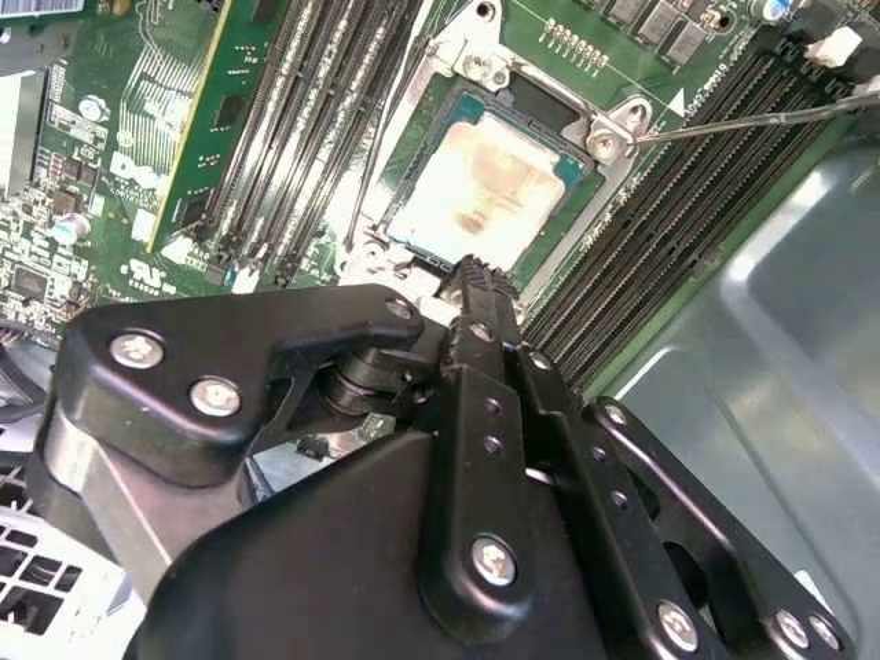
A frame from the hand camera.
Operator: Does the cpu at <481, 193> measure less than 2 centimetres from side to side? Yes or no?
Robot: no
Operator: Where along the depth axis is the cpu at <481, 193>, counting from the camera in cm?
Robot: 17.6 centimetres
